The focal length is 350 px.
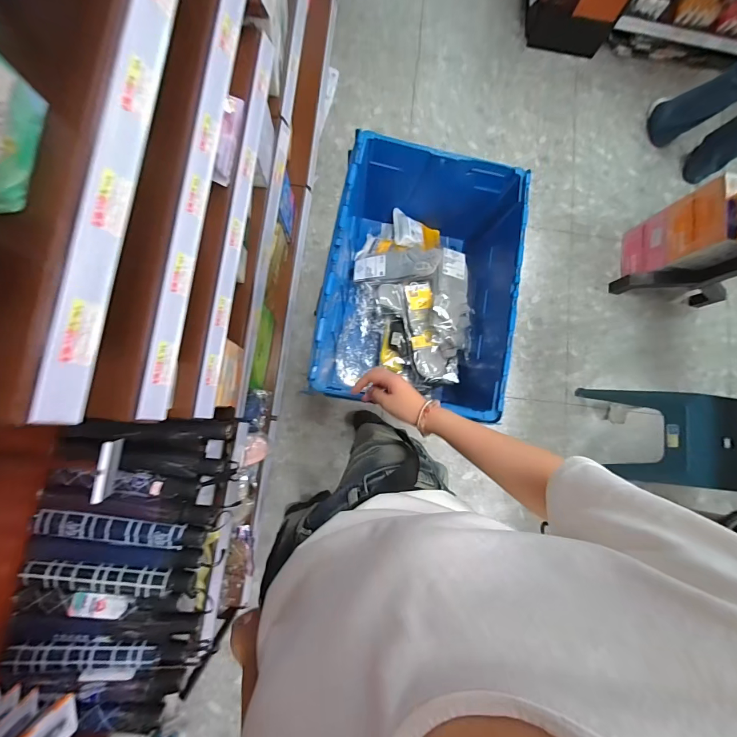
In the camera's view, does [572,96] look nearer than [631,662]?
No

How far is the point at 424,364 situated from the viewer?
0.865m

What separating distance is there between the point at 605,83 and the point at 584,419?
4.924 feet

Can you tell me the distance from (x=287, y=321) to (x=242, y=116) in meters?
0.664

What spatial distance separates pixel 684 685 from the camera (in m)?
0.138

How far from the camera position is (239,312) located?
95.8 cm

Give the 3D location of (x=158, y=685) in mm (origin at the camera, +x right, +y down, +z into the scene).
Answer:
(-393, 594, 661)

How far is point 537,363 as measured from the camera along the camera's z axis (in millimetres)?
1502

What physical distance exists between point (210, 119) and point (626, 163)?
5.893 feet

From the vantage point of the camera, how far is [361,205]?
0.998 metres

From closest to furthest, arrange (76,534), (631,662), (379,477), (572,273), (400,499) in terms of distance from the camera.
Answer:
(631,662)
(400,499)
(379,477)
(76,534)
(572,273)

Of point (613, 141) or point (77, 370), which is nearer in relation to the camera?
point (77, 370)

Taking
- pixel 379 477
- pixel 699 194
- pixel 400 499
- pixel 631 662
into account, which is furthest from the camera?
pixel 699 194

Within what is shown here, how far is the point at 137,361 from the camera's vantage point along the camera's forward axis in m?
0.496

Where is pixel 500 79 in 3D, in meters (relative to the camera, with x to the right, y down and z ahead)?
(0.588, -1.289, 1.578)

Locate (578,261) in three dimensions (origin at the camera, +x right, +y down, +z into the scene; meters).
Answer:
(0.908, -0.463, 1.528)

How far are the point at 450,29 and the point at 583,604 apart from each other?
2138mm

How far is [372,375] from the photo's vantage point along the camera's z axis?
563mm

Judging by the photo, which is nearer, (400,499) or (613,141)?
(400,499)

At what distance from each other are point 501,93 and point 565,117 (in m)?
0.303

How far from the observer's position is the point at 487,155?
1543 mm

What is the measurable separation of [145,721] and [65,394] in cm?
73.5

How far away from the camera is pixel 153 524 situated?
2.298 ft
